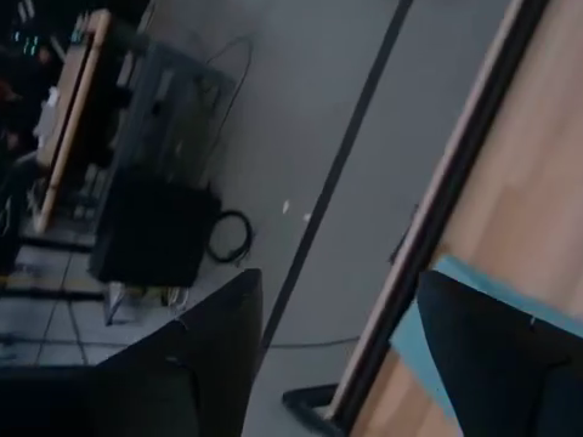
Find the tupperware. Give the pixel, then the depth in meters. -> I don't see the tupperware anywhere in the frame.
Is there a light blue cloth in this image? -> yes
